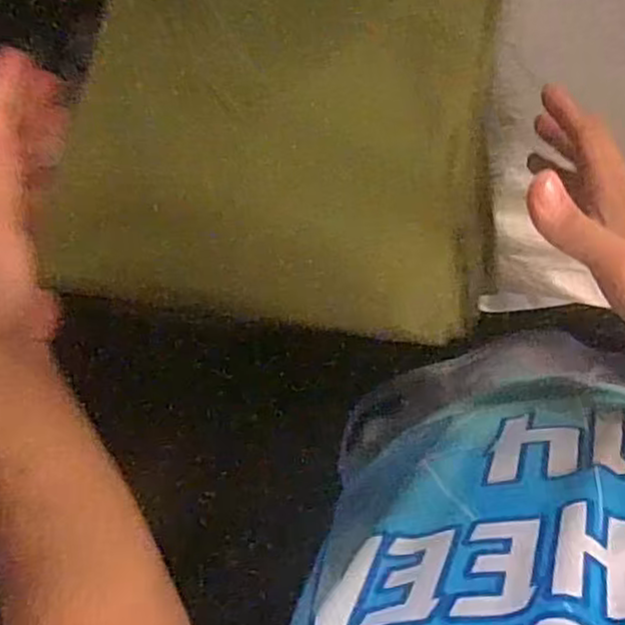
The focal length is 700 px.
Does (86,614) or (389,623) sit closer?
(389,623)

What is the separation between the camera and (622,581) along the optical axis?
0.990 feet

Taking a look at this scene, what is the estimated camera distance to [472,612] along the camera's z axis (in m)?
0.299

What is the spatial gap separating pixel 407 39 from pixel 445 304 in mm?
147

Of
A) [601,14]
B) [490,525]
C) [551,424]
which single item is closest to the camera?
[490,525]

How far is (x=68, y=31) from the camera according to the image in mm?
412

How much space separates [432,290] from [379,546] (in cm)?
13.5

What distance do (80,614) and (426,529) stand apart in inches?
7.41

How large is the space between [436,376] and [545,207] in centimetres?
35.6

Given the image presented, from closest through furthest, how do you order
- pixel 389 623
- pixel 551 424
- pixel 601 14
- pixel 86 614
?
pixel 389 623 → pixel 86 614 → pixel 551 424 → pixel 601 14

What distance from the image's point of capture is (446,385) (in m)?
0.639

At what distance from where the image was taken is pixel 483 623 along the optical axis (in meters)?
0.291

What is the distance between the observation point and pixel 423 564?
1.123ft

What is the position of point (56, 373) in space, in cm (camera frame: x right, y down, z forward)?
(-14.2, 3.4, 40.8)

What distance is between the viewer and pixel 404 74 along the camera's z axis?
368 millimetres

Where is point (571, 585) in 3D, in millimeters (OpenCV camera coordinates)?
(109, 114, 289)

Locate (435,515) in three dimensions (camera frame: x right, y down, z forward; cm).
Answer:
(6.7, 10.9, 37.6)

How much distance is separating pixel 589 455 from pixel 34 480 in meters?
0.300

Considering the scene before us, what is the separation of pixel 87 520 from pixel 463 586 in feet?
0.680

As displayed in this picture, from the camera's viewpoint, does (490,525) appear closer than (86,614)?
Yes

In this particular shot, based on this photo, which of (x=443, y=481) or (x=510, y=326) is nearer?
(x=443, y=481)

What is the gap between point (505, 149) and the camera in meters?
0.520

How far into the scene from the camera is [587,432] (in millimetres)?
409
